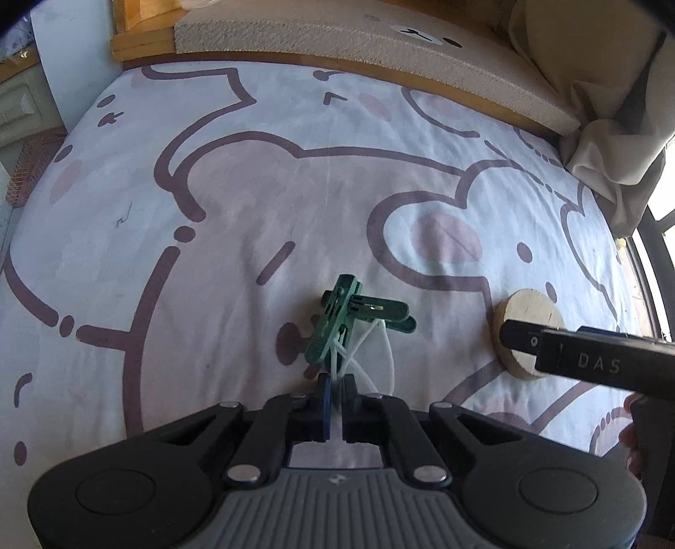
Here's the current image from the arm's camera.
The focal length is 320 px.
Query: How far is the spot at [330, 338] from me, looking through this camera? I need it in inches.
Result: 5.9 inches or so.
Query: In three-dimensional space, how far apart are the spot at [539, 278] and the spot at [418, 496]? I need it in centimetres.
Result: approx 24.8 centimetres
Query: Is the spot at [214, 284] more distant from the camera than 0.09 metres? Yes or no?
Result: yes
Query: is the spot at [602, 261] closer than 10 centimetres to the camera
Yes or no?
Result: no
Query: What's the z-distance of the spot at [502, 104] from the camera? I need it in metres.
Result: It's 0.300 metres away.
